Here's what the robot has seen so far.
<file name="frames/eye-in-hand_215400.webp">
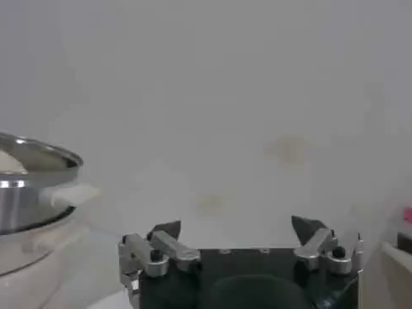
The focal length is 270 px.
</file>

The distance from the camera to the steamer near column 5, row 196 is 322 mm.
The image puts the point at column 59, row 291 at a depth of 469 mm.
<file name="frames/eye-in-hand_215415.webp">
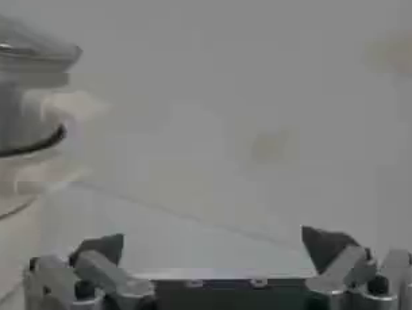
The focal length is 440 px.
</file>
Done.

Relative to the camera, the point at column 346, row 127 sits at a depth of 642 mm.
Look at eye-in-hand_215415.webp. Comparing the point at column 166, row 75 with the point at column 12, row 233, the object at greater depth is the point at column 166, row 75.
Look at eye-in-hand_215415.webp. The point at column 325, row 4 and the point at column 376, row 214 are 314 mm apart.
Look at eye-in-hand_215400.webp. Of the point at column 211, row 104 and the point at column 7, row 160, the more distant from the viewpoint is the point at column 211, row 104.
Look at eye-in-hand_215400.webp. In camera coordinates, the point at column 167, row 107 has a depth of 688 mm.
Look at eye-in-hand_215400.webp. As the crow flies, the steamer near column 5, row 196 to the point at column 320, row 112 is 615 mm.
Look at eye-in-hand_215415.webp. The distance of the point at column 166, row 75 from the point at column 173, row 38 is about 55 mm.
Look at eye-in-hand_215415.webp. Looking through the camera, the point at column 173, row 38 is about 653 mm away.
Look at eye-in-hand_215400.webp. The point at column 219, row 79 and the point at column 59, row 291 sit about 534 mm from each other.
